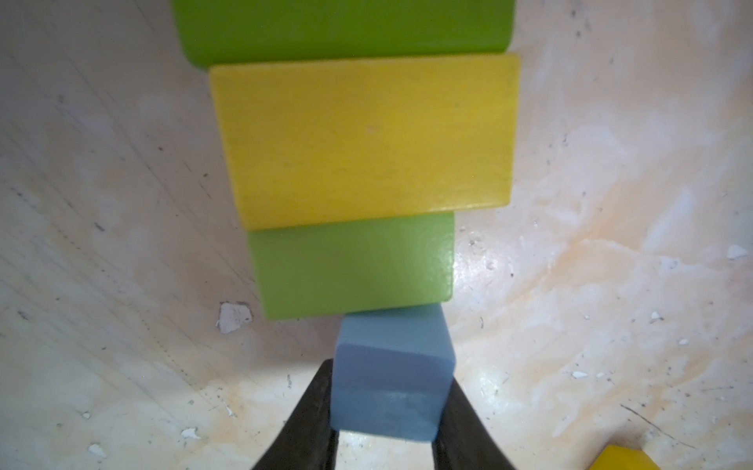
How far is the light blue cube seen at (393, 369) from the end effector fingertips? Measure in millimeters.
Around 33 mm
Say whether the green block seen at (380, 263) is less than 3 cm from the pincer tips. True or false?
False
